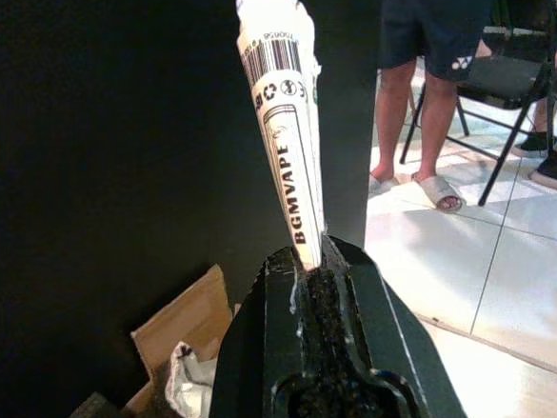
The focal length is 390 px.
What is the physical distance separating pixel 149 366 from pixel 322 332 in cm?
47.1

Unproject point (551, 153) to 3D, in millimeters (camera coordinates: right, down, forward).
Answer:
(996, -202, 1424)

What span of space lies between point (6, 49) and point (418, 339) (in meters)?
0.318

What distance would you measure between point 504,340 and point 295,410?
3.554 feet

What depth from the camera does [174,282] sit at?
487 millimetres

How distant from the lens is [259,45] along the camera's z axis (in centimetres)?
9.1

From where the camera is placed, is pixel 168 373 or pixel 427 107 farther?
pixel 427 107

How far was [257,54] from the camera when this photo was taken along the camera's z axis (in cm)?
9.1

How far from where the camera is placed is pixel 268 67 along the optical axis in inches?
3.53

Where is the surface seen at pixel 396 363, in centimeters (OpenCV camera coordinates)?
(1.8, 2.4, 6.0)

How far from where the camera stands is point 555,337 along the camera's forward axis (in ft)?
3.104

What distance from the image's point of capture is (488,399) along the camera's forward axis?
838 millimetres

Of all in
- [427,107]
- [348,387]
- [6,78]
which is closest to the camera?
[348,387]

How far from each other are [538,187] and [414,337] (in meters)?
1.568

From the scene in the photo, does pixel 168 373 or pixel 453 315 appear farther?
pixel 453 315

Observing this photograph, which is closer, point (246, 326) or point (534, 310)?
point (246, 326)

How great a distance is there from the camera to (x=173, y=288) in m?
0.489

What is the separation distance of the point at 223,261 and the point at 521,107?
43.82 inches

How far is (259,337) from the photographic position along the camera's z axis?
0.219 ft

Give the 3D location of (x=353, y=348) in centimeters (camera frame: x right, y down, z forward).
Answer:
(1.2, 2.2, 6.2)

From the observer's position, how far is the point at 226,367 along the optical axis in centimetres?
6.5

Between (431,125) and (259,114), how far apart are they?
1.301m

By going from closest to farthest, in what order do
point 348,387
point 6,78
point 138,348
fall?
point 348,387, point 6,78, point 138,348
